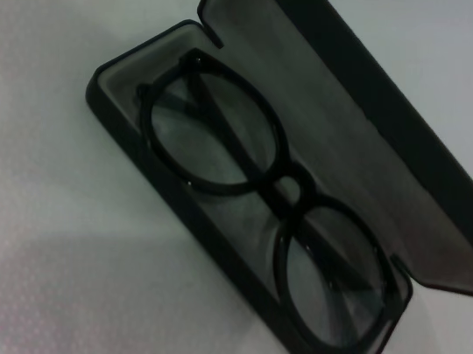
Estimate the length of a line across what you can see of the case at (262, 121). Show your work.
Real size ~ 15.6 cm
Opposite edges: (182, 21), (408, 302)
Size in the image = sqrt((408 - 182)**2 + (302 - 21)**2) = 361 px
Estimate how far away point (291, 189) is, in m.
0.226
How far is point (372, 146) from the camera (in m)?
0.182
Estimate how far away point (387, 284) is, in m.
0.227
